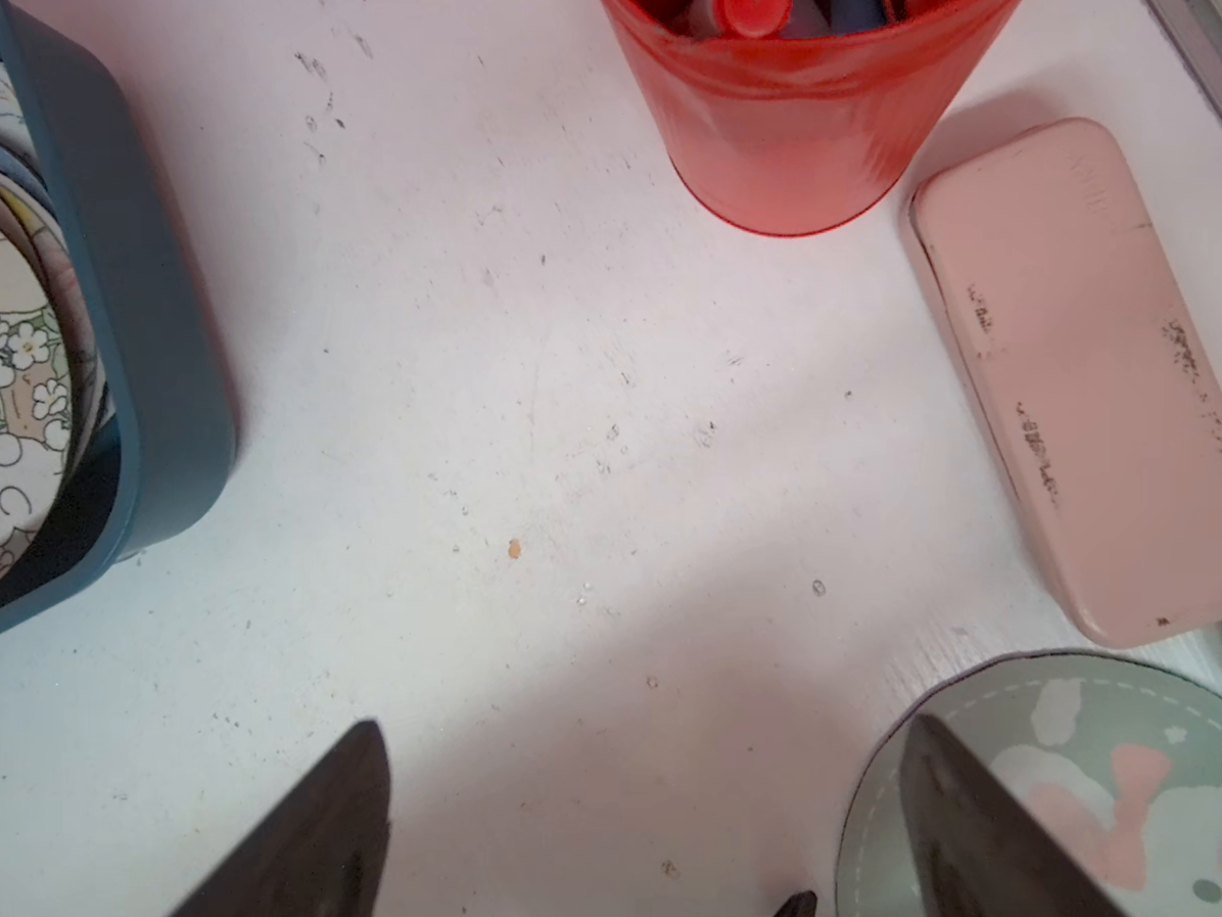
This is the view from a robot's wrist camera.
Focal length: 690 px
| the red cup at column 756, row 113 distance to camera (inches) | 6 |
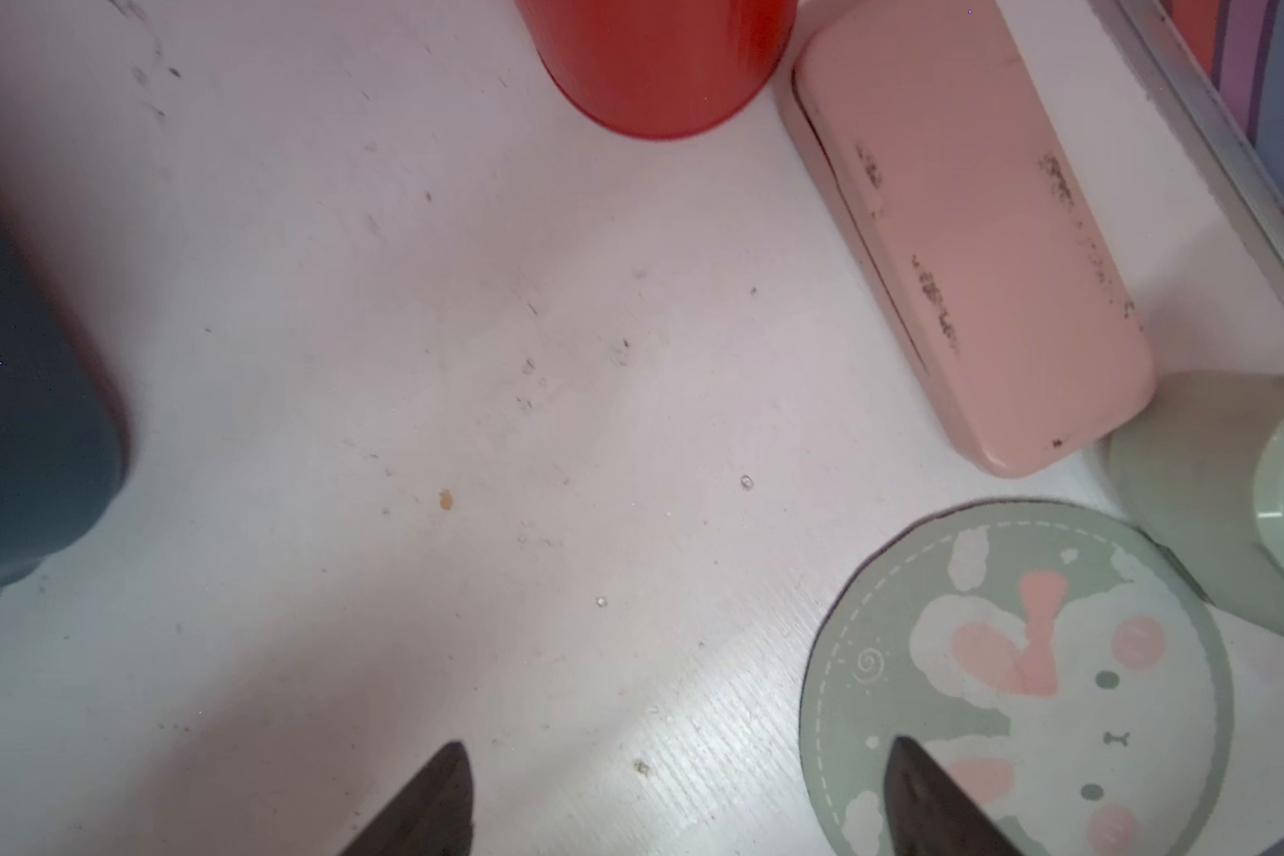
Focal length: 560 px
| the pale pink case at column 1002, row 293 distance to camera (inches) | 8 |
